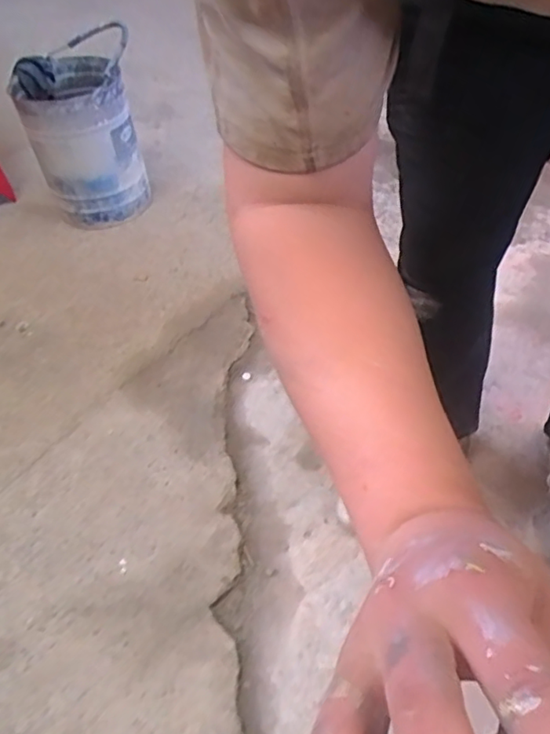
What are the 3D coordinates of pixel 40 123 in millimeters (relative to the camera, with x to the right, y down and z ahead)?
(-564, -587, 1389)

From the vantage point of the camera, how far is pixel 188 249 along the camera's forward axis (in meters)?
1.526

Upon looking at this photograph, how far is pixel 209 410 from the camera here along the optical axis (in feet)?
3.886

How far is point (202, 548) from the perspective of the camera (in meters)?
0.990

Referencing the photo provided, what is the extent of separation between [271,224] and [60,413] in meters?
0.969

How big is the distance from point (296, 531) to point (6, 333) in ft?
2.698

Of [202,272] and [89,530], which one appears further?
[202,272]

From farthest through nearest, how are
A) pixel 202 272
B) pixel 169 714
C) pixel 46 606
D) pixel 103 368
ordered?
pixel 202 272 > pixel 103 368 > pixel 46 606 > pixel 169 714

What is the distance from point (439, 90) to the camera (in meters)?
0.608

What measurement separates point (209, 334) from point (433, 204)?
0.750 m

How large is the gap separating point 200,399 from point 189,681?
509 millimetres

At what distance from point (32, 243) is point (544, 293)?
133.9 cm

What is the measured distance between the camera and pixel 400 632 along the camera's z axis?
188mm

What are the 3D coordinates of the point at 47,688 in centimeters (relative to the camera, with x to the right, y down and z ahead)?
(-32.3, 45.7, 87.5)

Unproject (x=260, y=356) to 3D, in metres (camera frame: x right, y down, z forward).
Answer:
(-0.032, -0.024, 1.280)

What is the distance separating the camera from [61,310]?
140.0cm

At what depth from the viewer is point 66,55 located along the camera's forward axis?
60.36 inches

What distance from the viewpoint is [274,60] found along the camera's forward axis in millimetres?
283

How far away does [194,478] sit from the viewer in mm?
1080

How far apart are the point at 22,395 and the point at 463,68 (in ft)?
3.383

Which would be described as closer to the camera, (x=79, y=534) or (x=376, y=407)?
(x=376, y=407)

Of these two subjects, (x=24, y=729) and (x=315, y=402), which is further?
(x=24, y=729)

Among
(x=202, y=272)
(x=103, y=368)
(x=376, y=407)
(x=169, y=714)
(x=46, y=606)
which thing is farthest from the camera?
(x=202, y=272)
